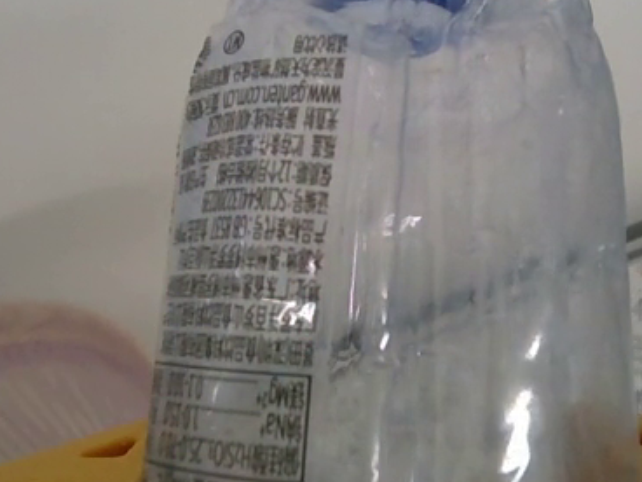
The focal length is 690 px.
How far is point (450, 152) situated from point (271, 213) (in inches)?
0.77

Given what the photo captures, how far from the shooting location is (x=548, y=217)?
0.071 m

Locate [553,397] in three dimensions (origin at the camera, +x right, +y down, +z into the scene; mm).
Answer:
(23, 15, 67)

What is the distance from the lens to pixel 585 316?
0.229 feet

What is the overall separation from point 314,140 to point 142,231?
1.340 feet

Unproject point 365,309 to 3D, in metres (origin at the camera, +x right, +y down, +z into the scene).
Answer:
(0.004, 0.006, 0.066)

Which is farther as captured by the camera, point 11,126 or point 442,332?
point 11,126

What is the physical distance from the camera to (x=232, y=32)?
0.248ft

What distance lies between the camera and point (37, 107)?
1.218 ft

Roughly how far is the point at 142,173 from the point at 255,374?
379mm

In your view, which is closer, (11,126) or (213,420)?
(213,420)

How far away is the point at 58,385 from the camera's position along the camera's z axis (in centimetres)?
28.7

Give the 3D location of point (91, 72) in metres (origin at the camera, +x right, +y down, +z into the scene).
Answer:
(-0.122, -0.090, 0.366)

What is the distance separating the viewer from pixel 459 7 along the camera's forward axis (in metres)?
0.075

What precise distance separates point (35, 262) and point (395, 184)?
0.427m

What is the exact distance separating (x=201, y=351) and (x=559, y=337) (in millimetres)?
35

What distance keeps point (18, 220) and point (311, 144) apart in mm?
396

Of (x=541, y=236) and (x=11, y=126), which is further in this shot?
(x=11, y=126)

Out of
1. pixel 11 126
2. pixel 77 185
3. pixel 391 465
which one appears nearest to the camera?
pixel 391 465

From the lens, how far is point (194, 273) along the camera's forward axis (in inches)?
2.78

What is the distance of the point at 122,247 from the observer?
0.466m

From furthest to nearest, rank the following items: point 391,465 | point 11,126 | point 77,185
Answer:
point 77,185
point 11,126
point 391,465

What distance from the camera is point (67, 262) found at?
18.14 inches
